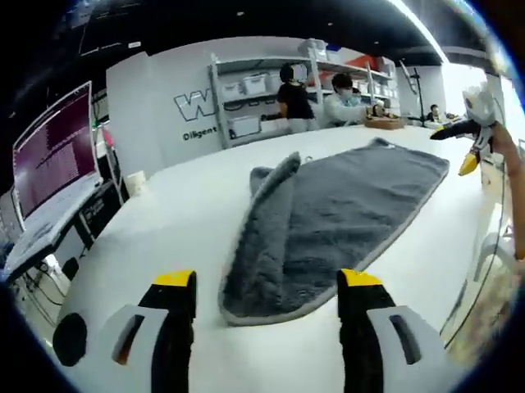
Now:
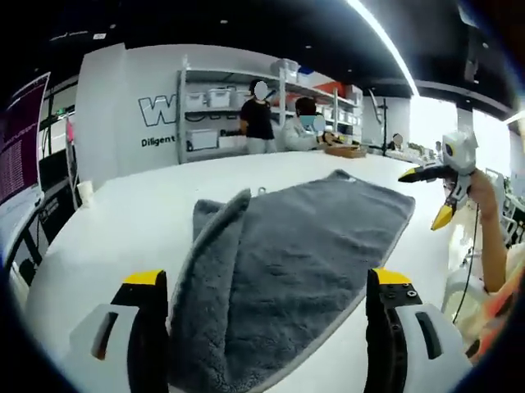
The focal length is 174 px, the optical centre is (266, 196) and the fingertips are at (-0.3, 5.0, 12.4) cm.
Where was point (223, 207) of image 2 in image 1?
[277, 168]
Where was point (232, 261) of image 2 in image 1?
[287, 207]
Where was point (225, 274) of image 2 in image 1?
[281, 216]
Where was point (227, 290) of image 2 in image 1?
[284, 227]
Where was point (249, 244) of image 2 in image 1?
[301, 195]
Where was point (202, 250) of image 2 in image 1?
[261, 200]
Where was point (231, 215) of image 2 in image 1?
[284, 175]
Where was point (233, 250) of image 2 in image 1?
[288, 199]
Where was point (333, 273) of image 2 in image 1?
[375, 213]
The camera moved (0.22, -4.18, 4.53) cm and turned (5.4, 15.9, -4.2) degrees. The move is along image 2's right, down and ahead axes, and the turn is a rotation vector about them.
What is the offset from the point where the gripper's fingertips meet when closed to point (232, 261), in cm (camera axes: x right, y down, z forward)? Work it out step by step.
Same point in image 1: (287, 207)
Lens distortion: too large to triangulate
Depth by eye ~ 20.3 cm
Right of the camera ~ -4.2 cm
Down from the camera ~ 8.1 cm
From the fingertips = (right, down, depth) - fingertips = (-4.2, 8.1, 20.3) - (-0.3, 5.0, 12.4) = (-3.9, 3.1, 7.9) cm
Between the fingers? no
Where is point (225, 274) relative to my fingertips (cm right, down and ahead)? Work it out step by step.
Same point in image 1: (281, 216)
Lens distortion: too large to triangulate
Depth by eye ~ 18.1 cm
Right of the camera ~ -4.7 cm
Down from the camera ~ 9.0 cm
From the fingertips = (right, down, depth) - fingertips = (-4.7, 9.0, 18.1) - (-0.3, 5.0, 12.4) = (-4.4, 4.0, 5.7) cm
Between the fingers? no
